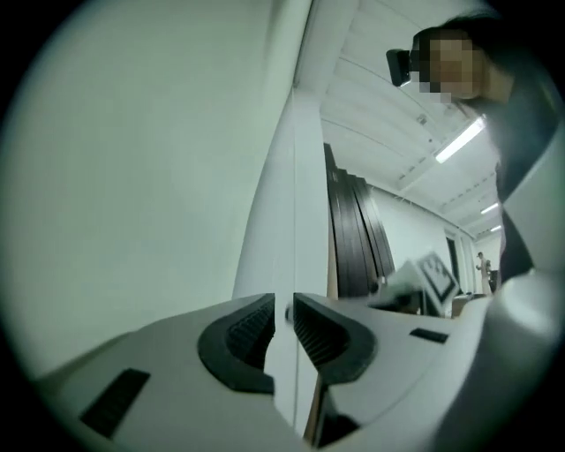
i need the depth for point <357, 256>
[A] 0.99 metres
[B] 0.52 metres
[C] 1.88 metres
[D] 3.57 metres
B
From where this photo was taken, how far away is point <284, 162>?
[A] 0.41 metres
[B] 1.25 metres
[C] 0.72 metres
A
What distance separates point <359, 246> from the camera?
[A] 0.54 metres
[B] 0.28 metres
A
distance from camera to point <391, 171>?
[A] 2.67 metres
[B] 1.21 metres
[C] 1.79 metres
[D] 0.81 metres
C
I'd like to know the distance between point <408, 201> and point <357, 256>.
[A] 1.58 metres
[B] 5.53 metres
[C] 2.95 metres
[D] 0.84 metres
C
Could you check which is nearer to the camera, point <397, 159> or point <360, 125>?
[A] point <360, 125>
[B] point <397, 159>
A
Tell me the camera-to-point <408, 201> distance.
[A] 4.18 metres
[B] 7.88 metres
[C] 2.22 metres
C
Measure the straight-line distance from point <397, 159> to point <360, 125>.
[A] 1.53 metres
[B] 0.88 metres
B
